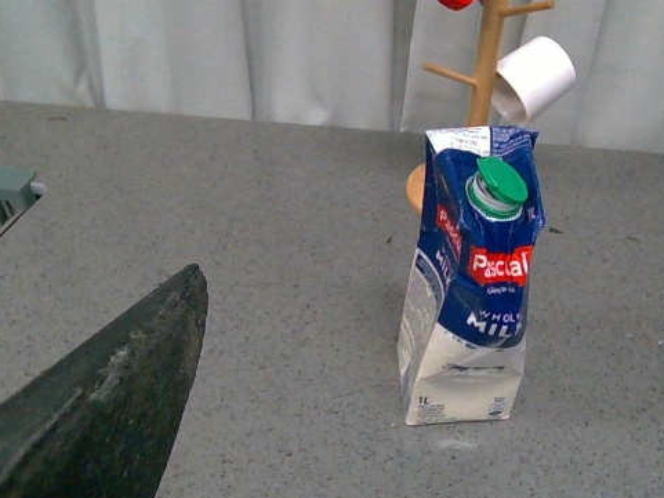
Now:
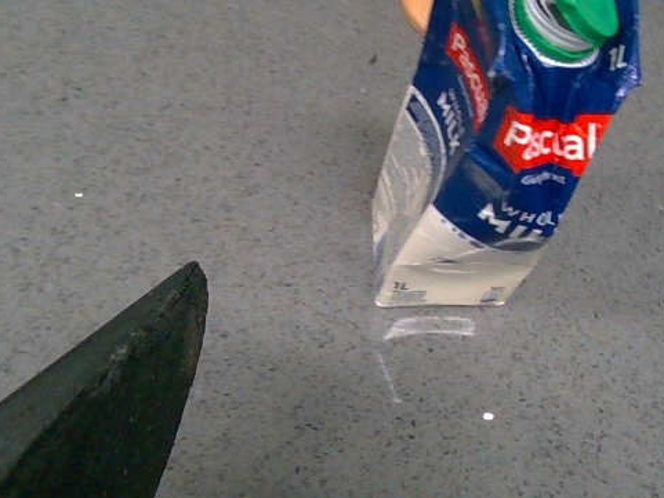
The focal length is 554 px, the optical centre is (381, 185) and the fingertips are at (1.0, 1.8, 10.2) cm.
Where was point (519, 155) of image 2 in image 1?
[482, 275]
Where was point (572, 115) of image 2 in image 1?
[512, 249]
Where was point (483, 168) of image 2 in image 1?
[464, 288]
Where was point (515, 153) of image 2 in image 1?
[480, 274]
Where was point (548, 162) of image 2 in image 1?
[504, 280]
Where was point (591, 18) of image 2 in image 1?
[509, 193]
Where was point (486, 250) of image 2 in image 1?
[479, 352]
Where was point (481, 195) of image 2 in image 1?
[465, 307]
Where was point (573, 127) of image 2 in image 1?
[513, 256]
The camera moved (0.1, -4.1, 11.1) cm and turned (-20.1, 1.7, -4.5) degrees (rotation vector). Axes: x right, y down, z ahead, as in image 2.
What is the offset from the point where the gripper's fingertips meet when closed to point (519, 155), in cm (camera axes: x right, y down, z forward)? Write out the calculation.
Same point in image 1: (482, 275)
Lens distortion: small
With the camera's turn undone = (482, 275) rotated by (20.1, -1.7, 4.5) degrees = (466, 86)
Parallax in y = 86 − 155 = -69 px
Pixels from centre = 86 − 185 = -99 px
Depth = (focal length × move down − pixels from centre × move ahead) ÷ parallax = (554 × (-4.1) − (-99) × 11.1) ÷ (-69) = (-2271.4 − (-1098.9)) ÷ (-69) = -1172.5 ÷ (-69) = 17.0 cm
Right of the camera = (x − centre x) × depth ÷ focal length = (519 − 381) × 17.0 ÷ 554 = 4.2 cm
Down from the camera = (y − centre y) × depth ÷ focal length = (155 − 185) × 17.0 ÷ 554 = -0.9 cm
Offset = (right, down, depth) − fingertips = (4.2, -0.9, 17.0) − (1.0, 1.8, 10.2) = (3.2, -2.7, 6.8) cm
If I closed now, would that point be between the fingertips? no
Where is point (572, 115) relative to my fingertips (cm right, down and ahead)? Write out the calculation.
Same point in image 1: (512, 249)
Lens distortion: small
With the camera's turn undone = (512, 249) rotated by (20.1, -1.7, 4.5) degrees = (499, 62)
Parallax in x = 499 − 572 = -73 px
Pixels from centre = 499 − 381 = 118 px
Depth = (focal length × move right − pixels from centre × move ahead) ÷ parallax = (554 × 0.1 − 118 × 11.1) ÷ (-73) = (55.4 − 1309.8) ÷ (-73) = -1254.4 ÷ (-73) = 17.2 cm
Right of the camera = (x − centre x) × depth ÷ focal length = (572 − 381) × 17.2 ÷ 554 = 5.9 cm
Down from the camera = (y − centre y) × depth ÷ focal length = (115 − 185) × 17.2 ÷ 554 = -2.2 cm
Offset = (right, down, depth) − fingertips = (5.9, -2.2, 17.2) − (1.0, 1.8, 10.2) = (4.9, -4.0, 7.0) cm
If I closed now, would that point be between the fingertips? no
